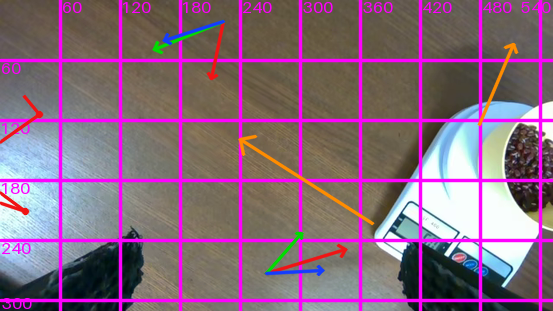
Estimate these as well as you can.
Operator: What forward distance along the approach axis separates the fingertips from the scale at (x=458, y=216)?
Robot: 17.6 cm
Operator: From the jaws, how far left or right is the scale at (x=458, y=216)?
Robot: 20.0 cm to the right
